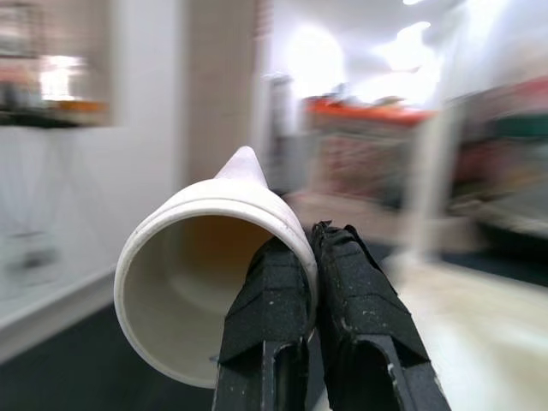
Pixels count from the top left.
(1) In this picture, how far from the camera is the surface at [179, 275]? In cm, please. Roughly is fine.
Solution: roughly 11 cm
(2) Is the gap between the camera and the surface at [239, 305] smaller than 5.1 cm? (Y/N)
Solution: N
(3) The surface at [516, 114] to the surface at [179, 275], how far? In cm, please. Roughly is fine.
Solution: roughly 95 cm
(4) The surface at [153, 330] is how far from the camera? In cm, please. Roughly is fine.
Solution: roughly 9 cm
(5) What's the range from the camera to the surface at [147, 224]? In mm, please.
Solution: roughly 75 mm
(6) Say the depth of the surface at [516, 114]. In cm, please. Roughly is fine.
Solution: roughly 80 cm
